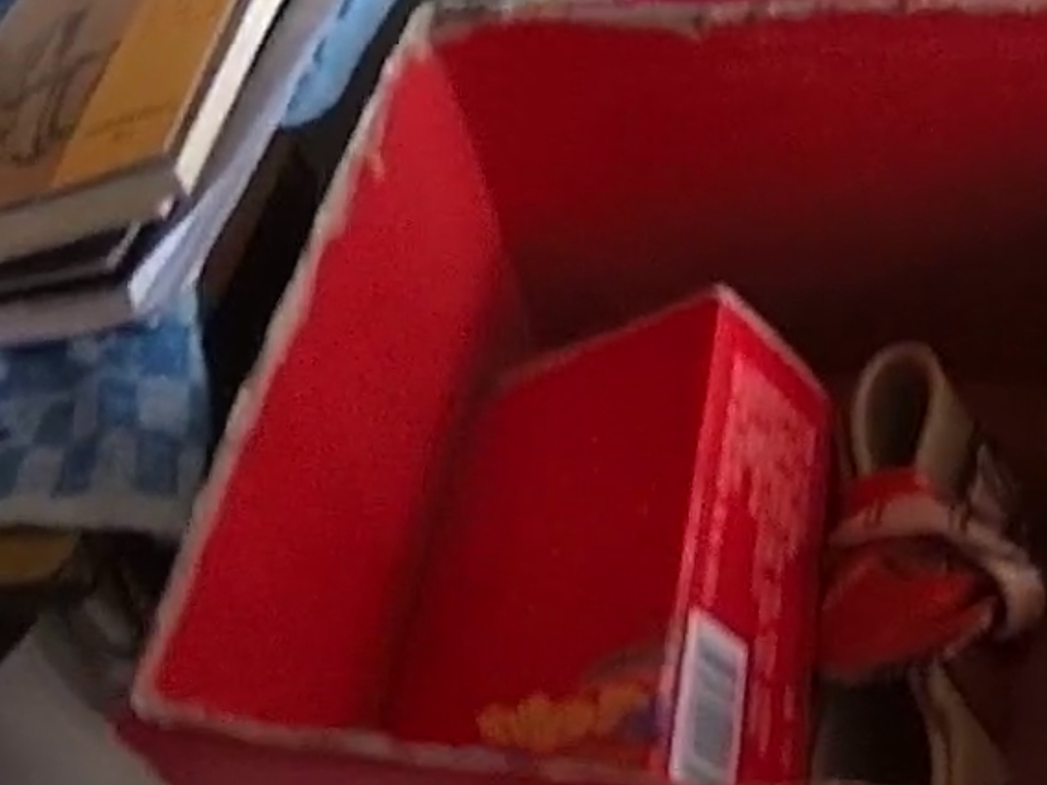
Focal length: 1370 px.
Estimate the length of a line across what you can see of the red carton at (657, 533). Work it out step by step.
True size ~ 8.7 cm
Edges: (447, 514), (820, 549)
Size in pixels = sqrt((820 - 447)**2 + (549 - 514)**2) = 375 px
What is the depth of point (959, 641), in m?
0.270
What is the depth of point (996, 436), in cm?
35.6
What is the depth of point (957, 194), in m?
0.316
